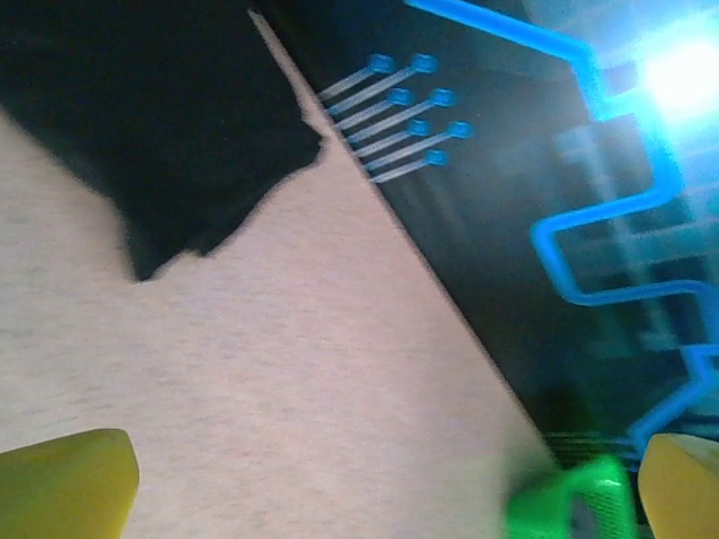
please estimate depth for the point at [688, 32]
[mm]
379
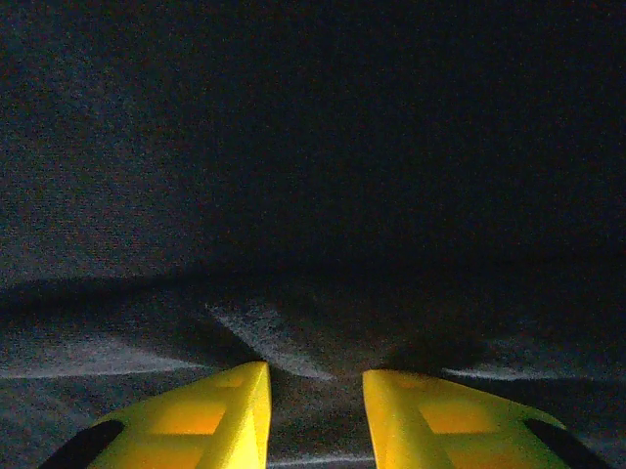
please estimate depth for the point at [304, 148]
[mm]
63
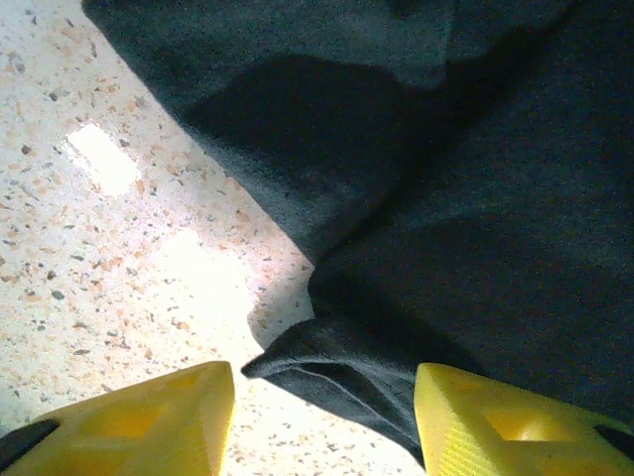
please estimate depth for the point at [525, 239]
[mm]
118
